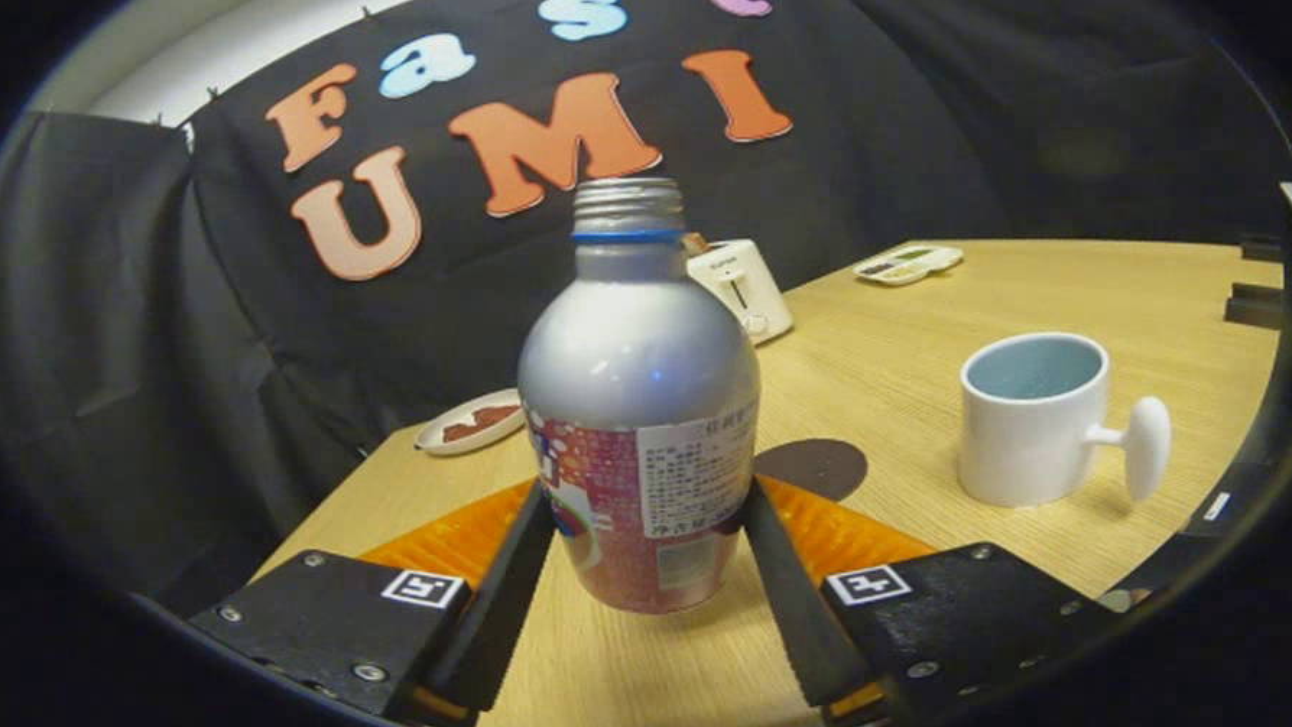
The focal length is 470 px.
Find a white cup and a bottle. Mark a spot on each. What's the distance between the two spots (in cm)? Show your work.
White cup: at (1035, 377), depth ≈ 16.1 cm
Bottle: at (638, 360), depth ≈ 9.8 cm
Gap across the image ≈ 19.0 cm
Depth gap = 16.1 - 9.8 = 6.3 cm
Straight-line distance = √(gap across the image² + depth gap²) = √(19.0² + 6.3²) = 20.0 cm
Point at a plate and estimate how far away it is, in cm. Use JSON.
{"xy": [502, 428], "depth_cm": 50.9}
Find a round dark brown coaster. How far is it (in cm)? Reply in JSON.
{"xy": [817, 464], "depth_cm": 24.2}
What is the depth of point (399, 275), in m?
0.74
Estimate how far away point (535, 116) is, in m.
0.70
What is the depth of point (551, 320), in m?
0.11
